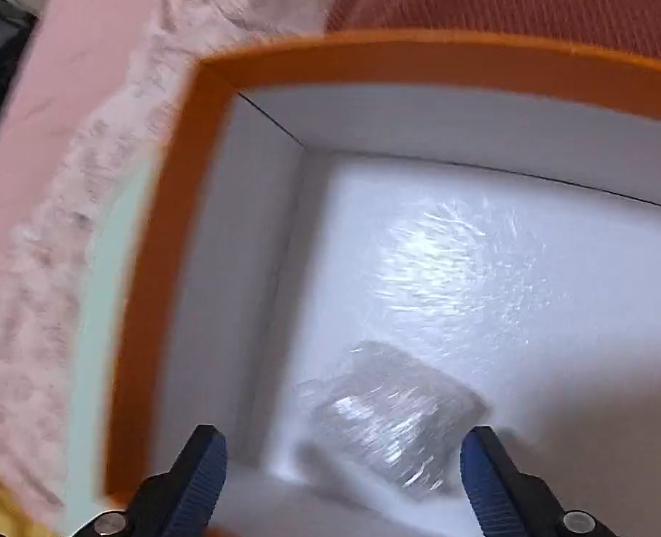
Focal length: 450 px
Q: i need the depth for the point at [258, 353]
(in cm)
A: 15.8
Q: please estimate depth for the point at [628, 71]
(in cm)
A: 7.0
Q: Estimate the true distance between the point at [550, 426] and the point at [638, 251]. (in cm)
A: 6.1
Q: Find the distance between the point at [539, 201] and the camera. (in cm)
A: 13.0
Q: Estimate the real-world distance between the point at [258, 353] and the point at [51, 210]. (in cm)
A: 46.3
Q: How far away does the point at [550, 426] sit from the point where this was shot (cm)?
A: 11.6
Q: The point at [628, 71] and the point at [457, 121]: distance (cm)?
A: 5.2
